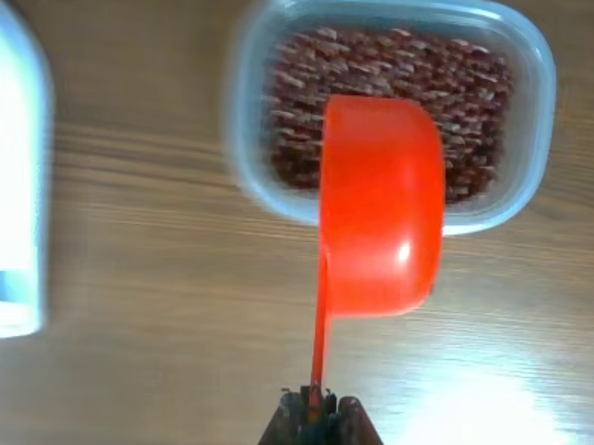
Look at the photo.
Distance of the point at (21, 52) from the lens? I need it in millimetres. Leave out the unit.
300
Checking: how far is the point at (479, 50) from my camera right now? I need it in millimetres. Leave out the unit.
262
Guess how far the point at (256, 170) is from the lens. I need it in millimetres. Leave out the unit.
254
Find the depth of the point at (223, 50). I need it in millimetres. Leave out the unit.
321
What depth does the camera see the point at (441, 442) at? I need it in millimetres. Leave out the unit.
341
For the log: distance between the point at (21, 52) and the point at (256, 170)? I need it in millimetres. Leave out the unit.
164
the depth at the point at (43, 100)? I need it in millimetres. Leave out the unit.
316
